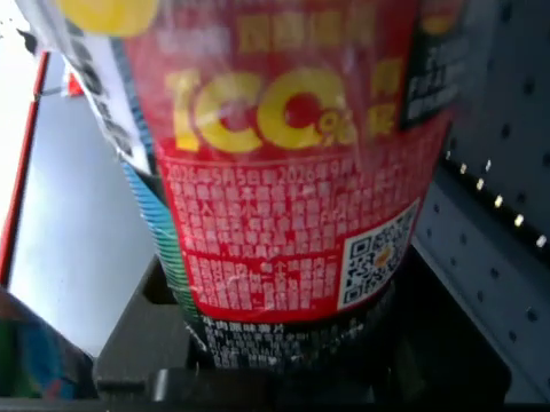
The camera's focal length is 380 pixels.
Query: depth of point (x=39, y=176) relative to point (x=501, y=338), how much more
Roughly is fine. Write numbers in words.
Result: Fourteen centimetres
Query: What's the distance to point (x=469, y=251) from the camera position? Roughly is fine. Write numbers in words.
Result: Twenty-three centimetres
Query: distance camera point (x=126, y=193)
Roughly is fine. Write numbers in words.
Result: Thirty-three centimetres
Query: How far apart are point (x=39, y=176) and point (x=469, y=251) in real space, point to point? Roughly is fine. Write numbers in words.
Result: Thirty-seven centimetres
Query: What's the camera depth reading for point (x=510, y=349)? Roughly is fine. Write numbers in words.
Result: Twenty-one centimetres
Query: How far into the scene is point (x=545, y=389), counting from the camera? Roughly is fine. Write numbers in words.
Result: Twenty centimetres
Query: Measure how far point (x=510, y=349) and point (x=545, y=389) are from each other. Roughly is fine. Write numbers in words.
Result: Two centimetres
